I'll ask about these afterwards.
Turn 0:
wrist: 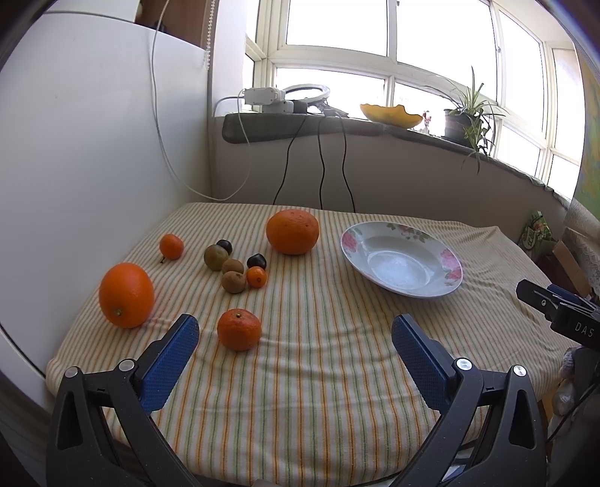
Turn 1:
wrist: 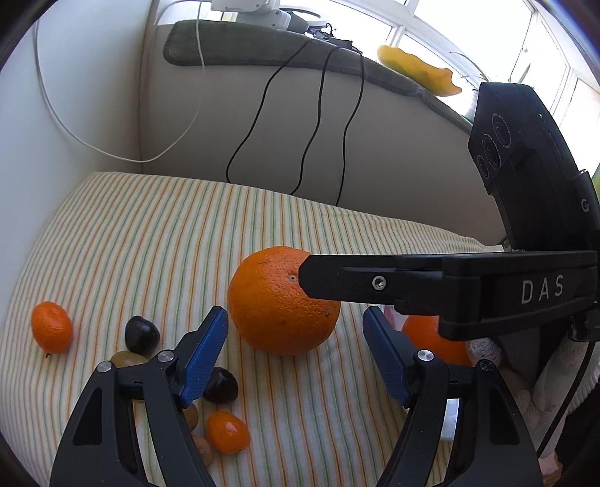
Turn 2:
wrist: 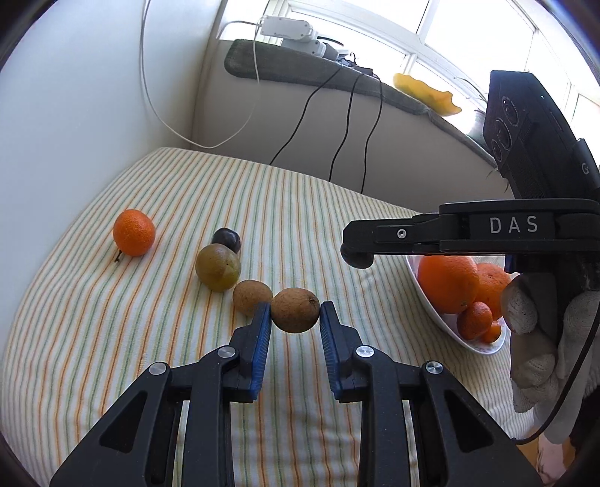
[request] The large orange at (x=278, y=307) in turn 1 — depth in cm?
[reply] 12.2 cm
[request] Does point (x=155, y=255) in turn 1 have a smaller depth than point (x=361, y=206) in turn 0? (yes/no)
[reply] yes
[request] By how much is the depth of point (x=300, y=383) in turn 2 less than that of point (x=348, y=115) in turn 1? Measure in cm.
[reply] 20.1 cm
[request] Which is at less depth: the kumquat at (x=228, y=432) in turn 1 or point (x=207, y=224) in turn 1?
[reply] the kumquat at (x=228, y=432) in turn 1
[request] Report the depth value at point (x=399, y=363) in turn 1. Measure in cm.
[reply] 7.0 cm
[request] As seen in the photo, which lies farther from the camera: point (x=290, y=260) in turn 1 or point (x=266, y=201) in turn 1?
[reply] point (x=266, y=201) in turn 1
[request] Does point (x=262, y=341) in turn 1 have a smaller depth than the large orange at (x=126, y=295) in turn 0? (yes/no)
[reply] yes
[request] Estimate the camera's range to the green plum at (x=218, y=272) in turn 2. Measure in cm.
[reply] 14.9 cm
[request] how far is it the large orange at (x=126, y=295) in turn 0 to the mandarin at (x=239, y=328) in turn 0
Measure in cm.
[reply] 11.7 cm
